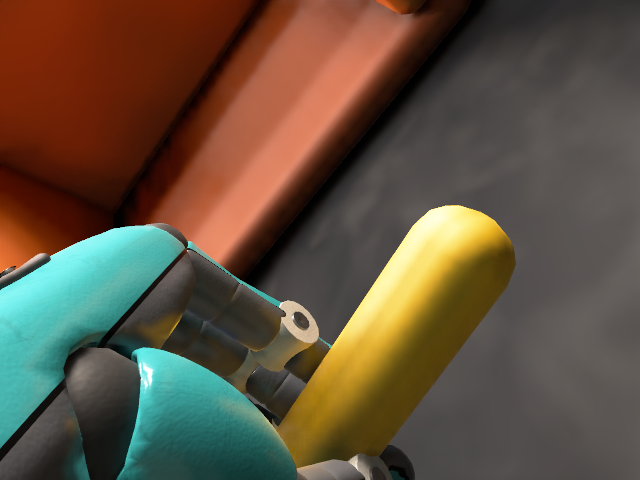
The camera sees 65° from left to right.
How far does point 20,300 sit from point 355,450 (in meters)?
0.06

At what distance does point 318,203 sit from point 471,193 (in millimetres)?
90

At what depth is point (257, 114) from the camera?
0.30 meters

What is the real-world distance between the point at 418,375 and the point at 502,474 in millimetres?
71

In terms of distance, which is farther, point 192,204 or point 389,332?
point 192,204

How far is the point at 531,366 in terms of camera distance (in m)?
0.14

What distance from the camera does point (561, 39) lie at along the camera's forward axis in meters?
0.18

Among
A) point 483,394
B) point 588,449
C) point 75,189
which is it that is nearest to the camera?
point 588,449

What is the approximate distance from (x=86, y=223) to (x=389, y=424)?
387 millimetres

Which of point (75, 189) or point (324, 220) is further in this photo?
point (75, 189)

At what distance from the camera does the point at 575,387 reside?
127 millimetres

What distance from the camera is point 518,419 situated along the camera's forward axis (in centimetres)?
13.4

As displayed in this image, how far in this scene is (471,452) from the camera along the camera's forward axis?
140 mm

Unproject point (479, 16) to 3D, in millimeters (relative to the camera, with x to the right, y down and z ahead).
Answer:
(69, -96, 215)

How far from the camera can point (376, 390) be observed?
83 mm

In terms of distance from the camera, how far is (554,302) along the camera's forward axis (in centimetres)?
14.0

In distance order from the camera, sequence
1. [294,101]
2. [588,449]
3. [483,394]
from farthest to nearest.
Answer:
1. [294,101]
2. [483,394]
3. [588,449]

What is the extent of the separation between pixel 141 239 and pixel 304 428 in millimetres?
44

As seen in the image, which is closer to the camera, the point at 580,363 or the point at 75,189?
the point at 580,363

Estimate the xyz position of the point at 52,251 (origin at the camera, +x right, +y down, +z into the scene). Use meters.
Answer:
(-0.192, 0.008, 0.359)

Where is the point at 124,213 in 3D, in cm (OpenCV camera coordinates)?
(-17.0, -2.3, 43.5)

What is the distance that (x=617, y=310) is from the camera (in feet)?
0.42

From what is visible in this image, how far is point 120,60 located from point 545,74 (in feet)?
1.04
